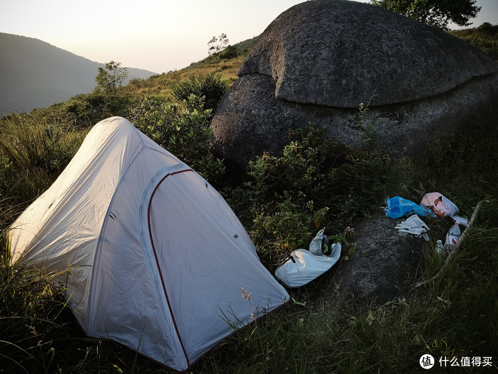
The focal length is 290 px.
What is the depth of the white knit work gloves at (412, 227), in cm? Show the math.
Opposite edges: (394, 227), (429, 238)
Actual size ≈ 39.8 cm
Size in the image = √((429 - 394)² + (238 - 227)²) = 37 px
Distance = focal length × actual size / size in the image = 290 × 39.8 / 37 = 311.9 cm
